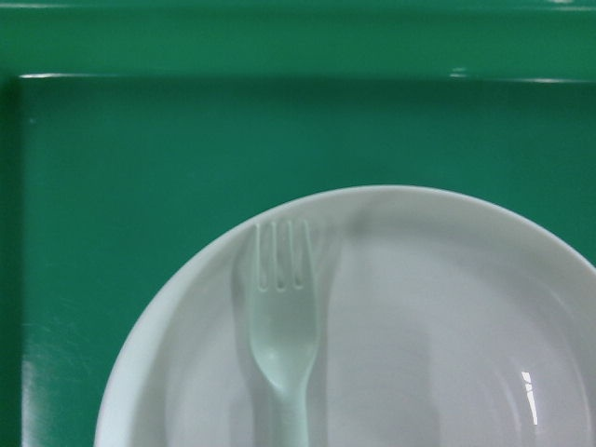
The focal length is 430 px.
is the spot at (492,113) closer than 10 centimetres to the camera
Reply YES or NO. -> NO
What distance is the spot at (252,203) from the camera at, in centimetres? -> Roughly 15.9 centimetres.
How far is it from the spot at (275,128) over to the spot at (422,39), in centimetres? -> Estimated: 5.7 centimetres.
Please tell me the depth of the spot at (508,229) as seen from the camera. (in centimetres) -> 14.9 centimetres.
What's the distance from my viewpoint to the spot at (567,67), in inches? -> It's roughly 5.9 inches from the lens.
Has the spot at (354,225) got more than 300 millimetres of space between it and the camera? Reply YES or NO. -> NO
